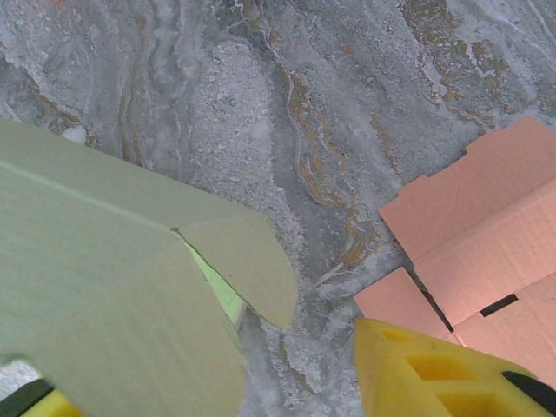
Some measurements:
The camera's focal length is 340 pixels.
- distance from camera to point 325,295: 205 mm.
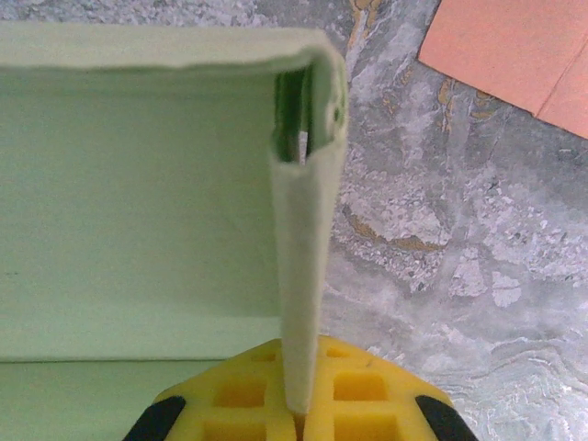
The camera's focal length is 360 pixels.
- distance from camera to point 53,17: 92 mm.
